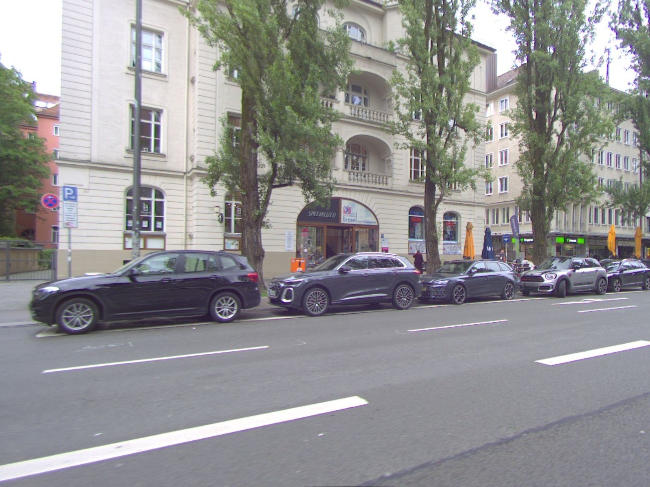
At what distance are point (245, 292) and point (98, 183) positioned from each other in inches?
562

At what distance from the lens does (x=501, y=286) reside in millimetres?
14218

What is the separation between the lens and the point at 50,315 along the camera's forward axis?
26.8ft

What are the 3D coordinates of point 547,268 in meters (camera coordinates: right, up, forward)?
(8.66, -0.95, 15.03)

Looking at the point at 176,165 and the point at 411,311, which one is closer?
the point at 411,311

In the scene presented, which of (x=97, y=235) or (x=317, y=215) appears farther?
(x=317, y=215)

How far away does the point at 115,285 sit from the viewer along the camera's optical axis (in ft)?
28.0

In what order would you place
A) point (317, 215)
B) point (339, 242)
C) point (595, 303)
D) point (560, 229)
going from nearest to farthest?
1. point (595, 303)
2. point (317, 215)
3. point (339, 242)
4. point (560, 229)

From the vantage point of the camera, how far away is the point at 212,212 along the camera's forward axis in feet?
69.3

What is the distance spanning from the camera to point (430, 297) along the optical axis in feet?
45.8

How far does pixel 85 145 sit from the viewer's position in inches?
784

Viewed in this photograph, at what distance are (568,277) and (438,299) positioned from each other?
6072 millimetres

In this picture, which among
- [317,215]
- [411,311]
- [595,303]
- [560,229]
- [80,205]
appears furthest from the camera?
[560,229]

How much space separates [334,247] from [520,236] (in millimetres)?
20974

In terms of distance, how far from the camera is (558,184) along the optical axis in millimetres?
22599

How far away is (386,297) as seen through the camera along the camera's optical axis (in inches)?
454

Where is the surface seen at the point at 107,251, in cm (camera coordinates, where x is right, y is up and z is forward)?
(-1057, -39, 2023)

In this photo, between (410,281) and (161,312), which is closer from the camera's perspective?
(161,312)

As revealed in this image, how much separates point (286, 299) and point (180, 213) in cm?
1353

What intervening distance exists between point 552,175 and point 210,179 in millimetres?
19118

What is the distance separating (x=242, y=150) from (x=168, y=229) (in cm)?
813

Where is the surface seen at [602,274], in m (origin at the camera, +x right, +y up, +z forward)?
(11.86, -1.26, 16.35)

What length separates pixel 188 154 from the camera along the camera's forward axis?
21.8 m
